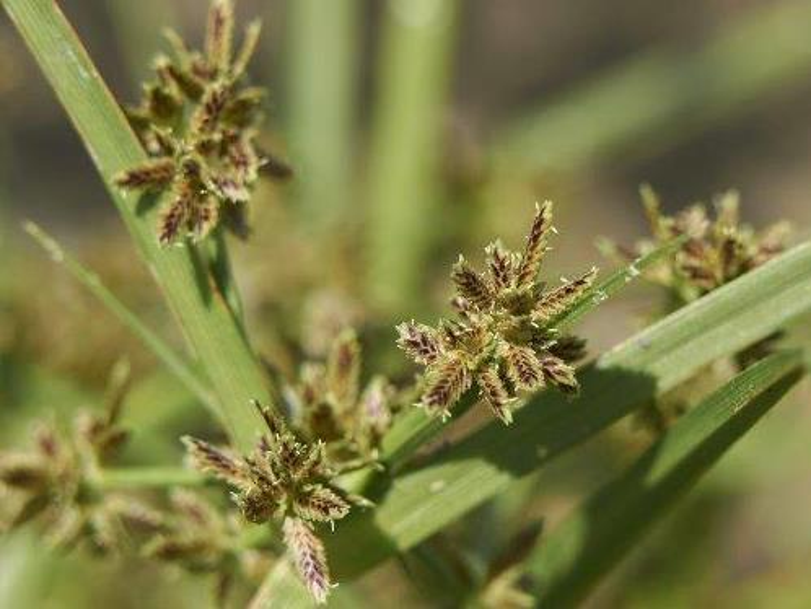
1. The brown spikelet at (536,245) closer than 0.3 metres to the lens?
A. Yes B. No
A
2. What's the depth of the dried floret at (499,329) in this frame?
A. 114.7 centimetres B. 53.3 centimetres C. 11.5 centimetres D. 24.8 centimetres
C
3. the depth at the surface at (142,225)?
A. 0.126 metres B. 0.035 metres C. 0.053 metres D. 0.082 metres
A
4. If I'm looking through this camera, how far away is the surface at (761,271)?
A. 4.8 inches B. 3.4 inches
A
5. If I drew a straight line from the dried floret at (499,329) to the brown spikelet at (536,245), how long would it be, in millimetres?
5 millimetres
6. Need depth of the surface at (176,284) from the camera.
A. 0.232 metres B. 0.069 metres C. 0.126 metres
C
